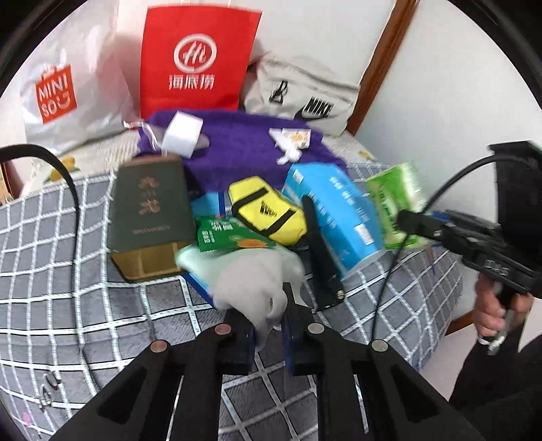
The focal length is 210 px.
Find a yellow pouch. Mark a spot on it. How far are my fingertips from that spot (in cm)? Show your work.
Where the fingertips would meet: pixel (267, 290), depth ≈ 13.1 cm
Yellow pouch: pixel (268, 210), depth ≈ 25.8 cm
Ahead = object depth - fingertip depth = 25.8 - 13.1 = 12.7 cm
Right of the fingertips ≈ 0.1 cm
Down from the fingertips ≈ -6.6 cm
Straight-line distance = sqrt(ahead^2 + right^2 + down^2) = sqrt(12.7^2 + 0.1^2 + (-6.6)^2) = 14.3 cm
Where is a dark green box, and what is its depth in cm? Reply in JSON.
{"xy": [149, 210], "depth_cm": 15.8}
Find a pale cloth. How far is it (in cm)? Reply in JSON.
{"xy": [251, 282], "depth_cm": 9.4}
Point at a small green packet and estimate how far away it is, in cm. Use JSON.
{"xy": [230, 237], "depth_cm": 15.8}
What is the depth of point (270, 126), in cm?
41.7
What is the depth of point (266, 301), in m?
0.088
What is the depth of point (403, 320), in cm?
22.4
